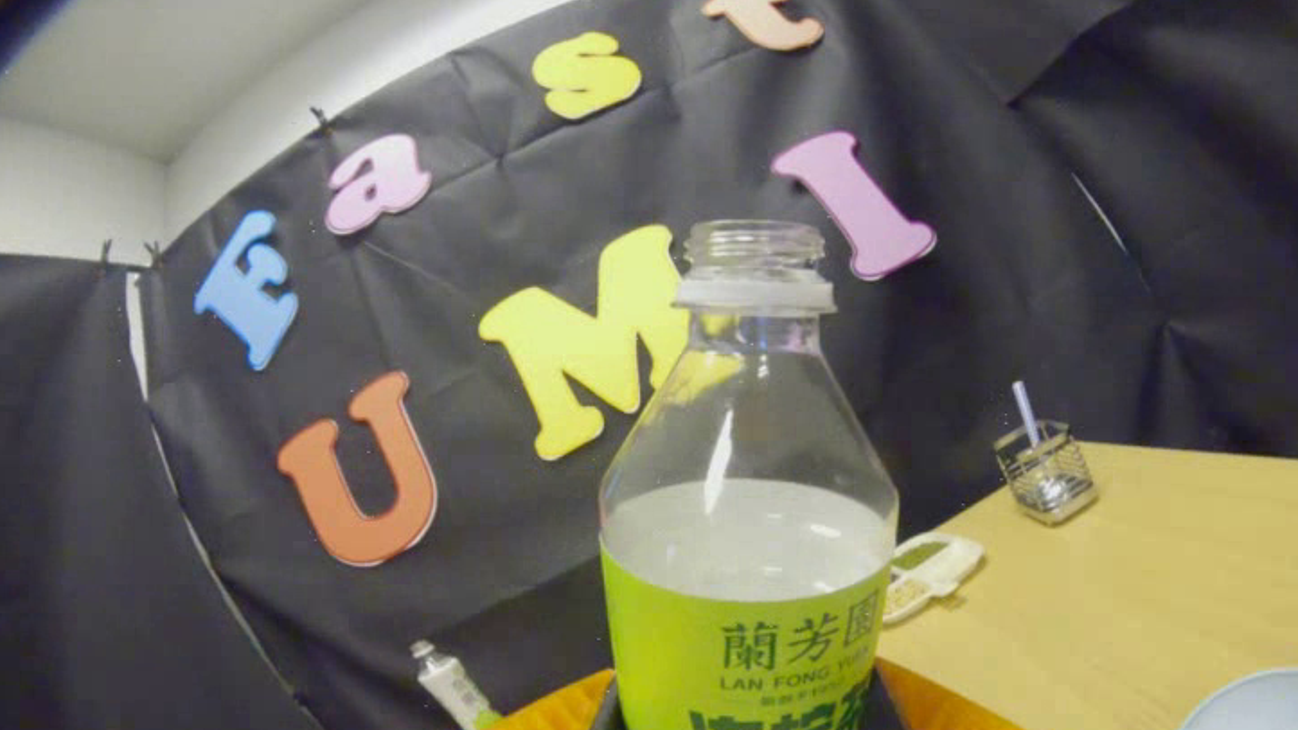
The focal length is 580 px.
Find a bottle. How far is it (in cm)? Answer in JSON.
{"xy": [746, 495], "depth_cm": 10.2}
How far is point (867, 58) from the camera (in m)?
0.811
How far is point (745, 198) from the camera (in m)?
0.829
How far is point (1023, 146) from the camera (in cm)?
79.7
